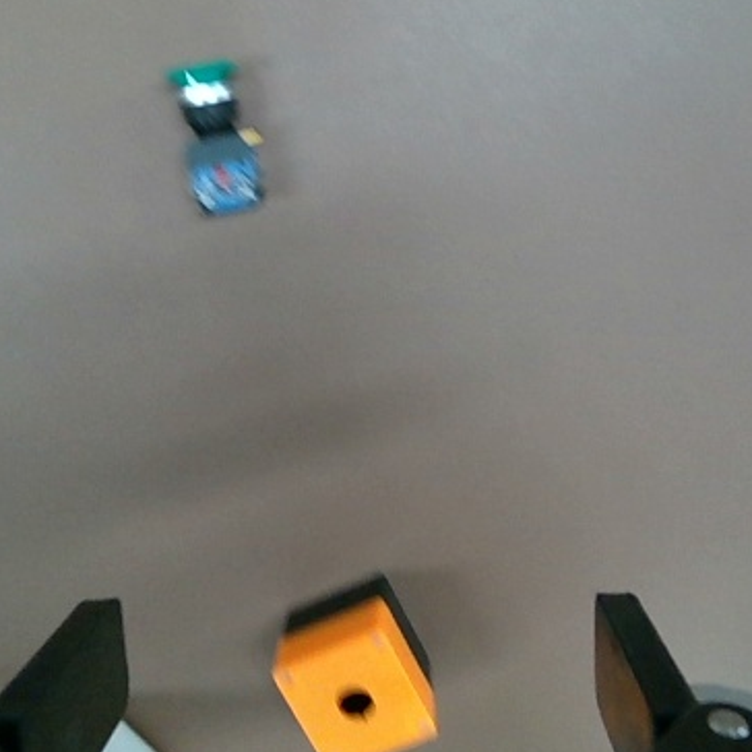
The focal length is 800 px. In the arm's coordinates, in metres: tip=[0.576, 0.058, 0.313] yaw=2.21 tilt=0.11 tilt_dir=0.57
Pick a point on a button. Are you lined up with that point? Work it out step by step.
Button: at (224, 153)
Spot straight below the gripper: (393, 298)
Gap right in the picture ≈ -0.088 m
Gap up in the picture ≈ 0.086 m
Picture right, in the arm's axes = (cos(yaw), sin(yaw)) = (cos(2.21), sin(2.21)) = (-0.597, 0.803)
Picture up, in the arm's axes = (-sin(yaw), cos(yaw)) = (-0.803, -0.597)
Move = gap right × picture right + gap up × picture up = -0.088 × (-0.597, 0.803) + 0.086 × (-0.803, -0.597) = (-0.017, -0.122) m
Goal = tip + move = (0.576, 0.058) + (-0.017, -0.122) = (0.559, -0.064) m
Length of the move = √((-0.017)² + (-0.122)²) = 0.123 m
Lined up (within 0.02 m)? 0.123 ≥ 0.02, so no
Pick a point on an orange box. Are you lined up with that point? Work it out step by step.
Orange box: at (354, 674)
Spot straight below the gripper: (393, 298)
Gap right in the picture ≈ -0.026 m
Gap up in the picture ≈ -0.211 m
Picture right, in the arm's axes = (cos(yaw), sin(yaw)) = (cos(2.21), sin(2.21)) = (-0.597, 0.803)
Picture up, in the arm's axes = (-sin(yaw), cos(yaw)) = (-0.803, -0.597)
Move = gap right × picture right + gap up × picture up = -0.026 × (-0.597, 0.803) + (-0.211) × (-0.803, -0.597) = (0.185, 0.105) m
Goal = tip + move = (0.576, 0.058) + (0.185, 0.105) = (0.761, 0.163) m
Length of the move = √(0.185² + 0.105²) = 0.213 m
Lined up (within 0.02 m)? 0.213 ≥ 0.02, so no
